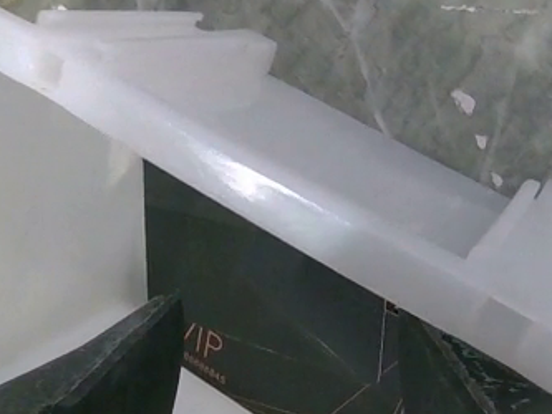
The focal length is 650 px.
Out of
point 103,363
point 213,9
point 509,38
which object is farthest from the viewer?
point 213,9

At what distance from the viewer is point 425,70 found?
0.541ft

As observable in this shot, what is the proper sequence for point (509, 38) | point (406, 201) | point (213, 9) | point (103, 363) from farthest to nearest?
point (213, 9), point (509, 38), point (406, 201), point (103, 363)

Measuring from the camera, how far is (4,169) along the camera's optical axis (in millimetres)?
150

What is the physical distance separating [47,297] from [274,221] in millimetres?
101

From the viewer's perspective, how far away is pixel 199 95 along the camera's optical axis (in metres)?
0.15

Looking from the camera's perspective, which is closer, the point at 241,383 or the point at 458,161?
the point at 458,161

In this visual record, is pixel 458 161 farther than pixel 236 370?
No

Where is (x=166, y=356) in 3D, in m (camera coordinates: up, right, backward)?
(-0.032, -0.023, -0.138)

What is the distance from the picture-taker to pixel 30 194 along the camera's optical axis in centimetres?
16.1

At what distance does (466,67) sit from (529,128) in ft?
0.07

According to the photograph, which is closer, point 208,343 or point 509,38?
point 509,38

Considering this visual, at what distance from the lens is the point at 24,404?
0.09m

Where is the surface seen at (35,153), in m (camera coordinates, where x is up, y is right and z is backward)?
(0.012, -0.056, -0.155)

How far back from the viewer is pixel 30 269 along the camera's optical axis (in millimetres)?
176

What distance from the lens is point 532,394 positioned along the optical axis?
3.44 inches

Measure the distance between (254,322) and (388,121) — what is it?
0.238ft

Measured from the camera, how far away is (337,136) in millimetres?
163

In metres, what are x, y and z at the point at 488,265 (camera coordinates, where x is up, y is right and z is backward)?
(-0.010, 0.035, -0.106)

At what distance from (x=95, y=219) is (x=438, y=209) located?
0.330ft

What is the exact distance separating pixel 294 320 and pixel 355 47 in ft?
0.26

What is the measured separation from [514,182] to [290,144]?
59 mm

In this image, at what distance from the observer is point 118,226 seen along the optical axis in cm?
19.8
